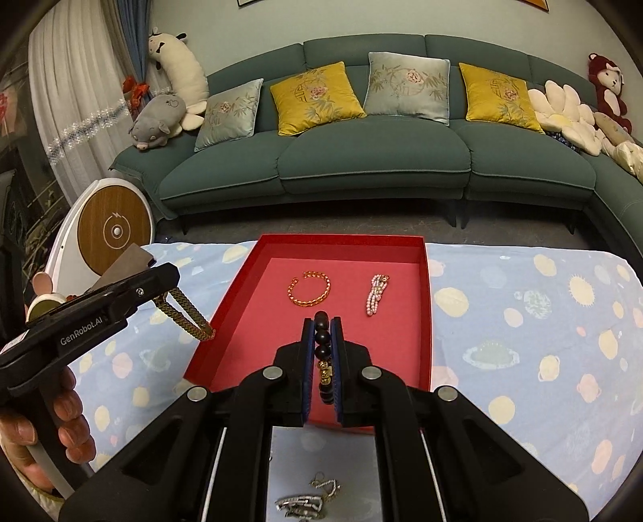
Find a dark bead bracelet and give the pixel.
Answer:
(322, 339)

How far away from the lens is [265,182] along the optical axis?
0.888 m

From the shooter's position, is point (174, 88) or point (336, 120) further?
point (174, 88)

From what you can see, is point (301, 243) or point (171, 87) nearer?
point (301, 243)

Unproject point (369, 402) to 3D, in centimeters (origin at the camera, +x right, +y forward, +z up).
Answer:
(1.5, 6.6, -4.3)

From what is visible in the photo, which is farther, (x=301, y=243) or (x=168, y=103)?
(x=168, y=103)

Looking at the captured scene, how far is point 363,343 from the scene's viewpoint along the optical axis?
0.861 ft

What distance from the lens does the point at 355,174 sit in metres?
0.792

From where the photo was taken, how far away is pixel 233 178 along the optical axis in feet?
2.965

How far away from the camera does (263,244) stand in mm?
369

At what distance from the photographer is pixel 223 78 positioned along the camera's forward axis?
1201 mm

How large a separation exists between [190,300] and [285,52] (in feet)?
4.786

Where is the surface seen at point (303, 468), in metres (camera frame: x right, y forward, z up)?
(-0.018, 0.171, -0.196)

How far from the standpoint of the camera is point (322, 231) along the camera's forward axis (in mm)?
1076

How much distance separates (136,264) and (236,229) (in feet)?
2.611

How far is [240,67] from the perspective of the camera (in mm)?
1138

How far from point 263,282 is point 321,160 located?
1.952 feet

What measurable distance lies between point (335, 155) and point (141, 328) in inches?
29.78
